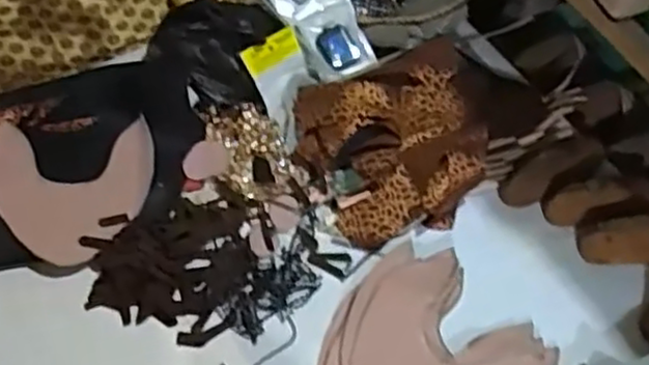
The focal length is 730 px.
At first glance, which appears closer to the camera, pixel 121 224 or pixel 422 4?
pixel 121 224

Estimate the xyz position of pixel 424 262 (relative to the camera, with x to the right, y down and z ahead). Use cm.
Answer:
(9.9, 8.0, 72.1)

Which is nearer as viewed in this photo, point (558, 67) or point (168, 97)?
point (168, 97)

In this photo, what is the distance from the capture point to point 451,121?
0.759 meters

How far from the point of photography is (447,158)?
73.4cm

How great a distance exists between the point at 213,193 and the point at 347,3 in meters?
0.278

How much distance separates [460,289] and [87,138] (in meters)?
0.428

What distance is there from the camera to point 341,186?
75.9 centimetres

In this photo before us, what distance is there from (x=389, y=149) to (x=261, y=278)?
0.183 metres

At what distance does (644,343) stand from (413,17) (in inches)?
17.16

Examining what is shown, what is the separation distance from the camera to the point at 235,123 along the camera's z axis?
2.597 feet

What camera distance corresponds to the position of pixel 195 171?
77.8 centimetres

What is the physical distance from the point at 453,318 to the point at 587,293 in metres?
0.143

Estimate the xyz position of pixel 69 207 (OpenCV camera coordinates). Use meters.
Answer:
(-0.256, 0.025, 0.733)

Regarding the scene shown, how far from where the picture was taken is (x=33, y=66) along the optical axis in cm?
91.8

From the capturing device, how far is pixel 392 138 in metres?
0.743

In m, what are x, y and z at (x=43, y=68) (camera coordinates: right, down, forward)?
(-0.357, -0.144, 0.925)

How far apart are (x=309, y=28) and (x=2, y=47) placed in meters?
0.374

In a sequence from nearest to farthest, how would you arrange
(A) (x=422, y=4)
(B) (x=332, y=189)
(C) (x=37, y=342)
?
(C) (x=37, y=342), (B) (x=332, y=189), (A) (x=422, y=4)

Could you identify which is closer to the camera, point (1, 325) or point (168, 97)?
point (1, 325)

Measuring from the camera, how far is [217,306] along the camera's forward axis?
0.712 m

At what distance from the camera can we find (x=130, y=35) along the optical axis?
37.62 inches

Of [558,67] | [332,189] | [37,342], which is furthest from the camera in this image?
[558,67]
